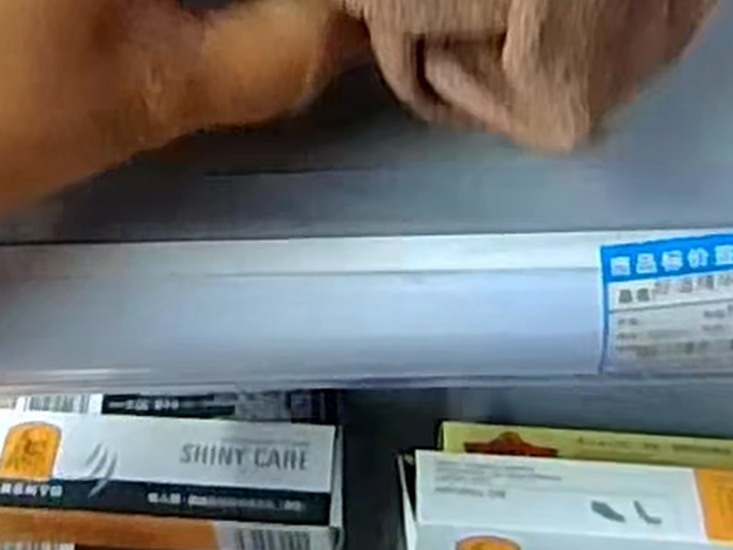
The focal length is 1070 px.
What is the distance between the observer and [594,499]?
0.375 m

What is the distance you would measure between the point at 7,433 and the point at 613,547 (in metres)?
0.224

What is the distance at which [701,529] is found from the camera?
0.371 meters

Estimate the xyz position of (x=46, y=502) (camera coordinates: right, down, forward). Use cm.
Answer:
(-11.8, 8.3, 39.3)

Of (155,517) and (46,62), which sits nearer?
(46,62)

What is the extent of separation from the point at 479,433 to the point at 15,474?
0.596ft

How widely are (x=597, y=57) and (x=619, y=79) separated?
1.1 cm

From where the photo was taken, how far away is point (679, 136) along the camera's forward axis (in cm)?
24.4

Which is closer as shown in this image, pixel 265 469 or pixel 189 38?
pixel 189 38

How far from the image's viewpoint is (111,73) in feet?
0.560

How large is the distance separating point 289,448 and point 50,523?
9.2cm

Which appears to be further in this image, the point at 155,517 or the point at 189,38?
the point at 155,517

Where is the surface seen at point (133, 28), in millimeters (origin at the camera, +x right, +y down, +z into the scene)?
(-39, -41, 171)

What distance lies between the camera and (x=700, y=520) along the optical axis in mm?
372

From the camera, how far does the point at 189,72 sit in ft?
0.590

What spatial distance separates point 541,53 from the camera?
0.596ft

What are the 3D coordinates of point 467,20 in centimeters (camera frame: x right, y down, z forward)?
(1.7, -4.5, 18.8)

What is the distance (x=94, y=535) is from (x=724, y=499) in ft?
0.724

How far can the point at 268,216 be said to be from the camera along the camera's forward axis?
0.232 metres

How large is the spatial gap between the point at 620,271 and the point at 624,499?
0.166 m

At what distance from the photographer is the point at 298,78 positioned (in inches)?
7.55
